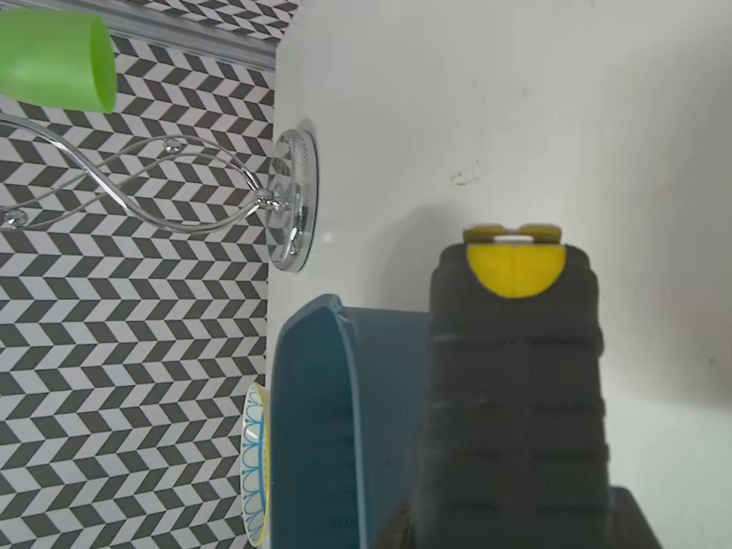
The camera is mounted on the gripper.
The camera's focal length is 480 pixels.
the green goblet at column 14, row 55 distance from the point at column 317, row 86 ... 24 cm
lens-to-green goblet at column 14, row 55 distance ... 44 cm
d(the point at column 33, row 91, the point at column 96, row 264) ... 25 cm
nearer to lens (the point at column 96, row 264 / the point at column 33, row 91) ... the point at column 33, row 91
viewer distance to the point at column 338, row 177 ... 42 cm
the point at column 317, row 86 to the point at column 429, row 84 depth separation ... 20 cm
